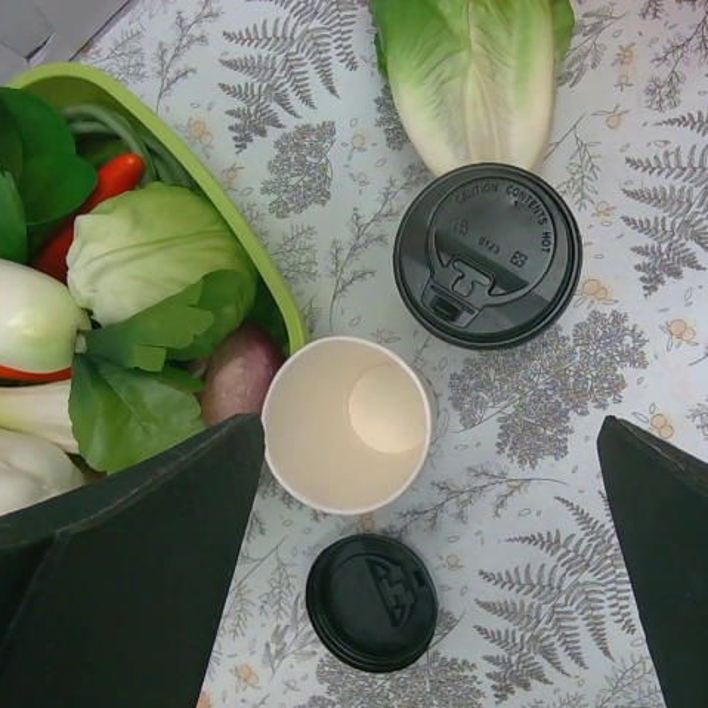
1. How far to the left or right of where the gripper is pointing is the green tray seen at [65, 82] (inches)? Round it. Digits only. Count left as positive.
+9
